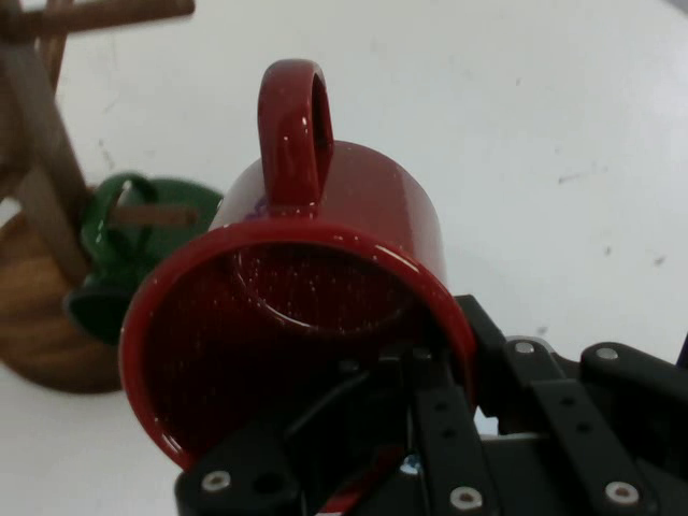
(1) distance camera pixel (75,87)
A. 19.4 in
B. 37.4 in
Solution: A
(2) Pixel (85,472) to pixel (630,301), how far?
A. 16.5 in
B. 9.8 in
Solution: A
(3) Estimate the distance that separates pixel (75,87) and pixel (644,221).
A. 4.2 in
B. 8.9 in
C. 18.6 in
Solution: C
(4) Okay, pixel (364,120) versus pixel (85,472): which one's closer to the camera?
A. pixel (85,472)
B. pixel (364,120)
Solution: A
